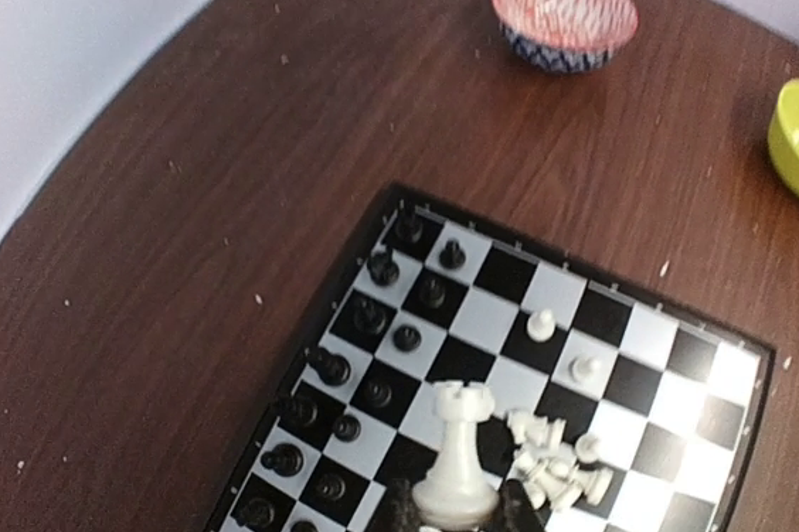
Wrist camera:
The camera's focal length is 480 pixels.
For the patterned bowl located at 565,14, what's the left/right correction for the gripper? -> 9.8 cm to the right
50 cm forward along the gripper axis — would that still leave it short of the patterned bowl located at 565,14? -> No
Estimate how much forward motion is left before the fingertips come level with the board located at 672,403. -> 13.1 cm
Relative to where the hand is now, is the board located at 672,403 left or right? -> Right
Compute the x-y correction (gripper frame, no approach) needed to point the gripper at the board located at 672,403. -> 12.8 cm to the right and 9.7 cm down
